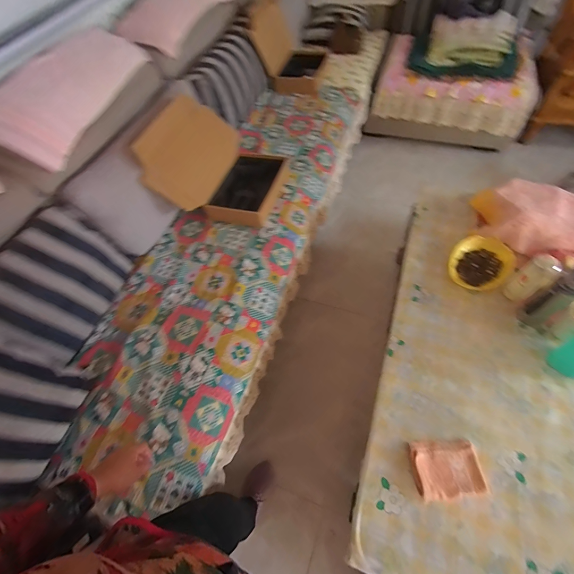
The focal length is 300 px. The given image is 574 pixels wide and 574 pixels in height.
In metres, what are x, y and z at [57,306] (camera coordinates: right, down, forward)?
(-0.791, 0.067, 1.036)

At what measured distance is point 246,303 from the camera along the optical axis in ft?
3.649

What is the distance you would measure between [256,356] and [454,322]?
0.663 metres

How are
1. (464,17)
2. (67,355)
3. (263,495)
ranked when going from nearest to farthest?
(67,355) < (263,495) < (464,17)

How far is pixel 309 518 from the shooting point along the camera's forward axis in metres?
1.129

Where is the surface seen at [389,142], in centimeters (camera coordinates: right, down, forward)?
(76.7, -108.0, 223.9)

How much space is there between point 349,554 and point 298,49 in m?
2.957

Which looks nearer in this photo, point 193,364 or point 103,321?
point 193,364

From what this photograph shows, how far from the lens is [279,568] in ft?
3.485

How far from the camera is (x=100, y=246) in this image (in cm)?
111.8

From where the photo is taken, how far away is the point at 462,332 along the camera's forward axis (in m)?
0.948

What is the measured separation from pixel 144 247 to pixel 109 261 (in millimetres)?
309

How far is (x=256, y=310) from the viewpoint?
1.107 meters

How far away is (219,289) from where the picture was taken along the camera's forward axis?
1.156 meters

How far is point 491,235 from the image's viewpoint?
109.1cm

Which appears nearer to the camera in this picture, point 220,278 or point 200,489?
point 200,489

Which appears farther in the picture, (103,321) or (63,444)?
(103,321)

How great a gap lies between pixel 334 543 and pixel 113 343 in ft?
3.469

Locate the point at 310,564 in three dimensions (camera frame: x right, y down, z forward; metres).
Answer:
(0.081, 0.972, 1.053)

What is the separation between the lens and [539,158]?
6.757 feet

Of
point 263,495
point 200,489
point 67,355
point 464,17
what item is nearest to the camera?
point 200,489

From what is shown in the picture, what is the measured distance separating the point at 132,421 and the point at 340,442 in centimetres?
78.8

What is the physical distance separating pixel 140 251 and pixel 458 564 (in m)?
1.452
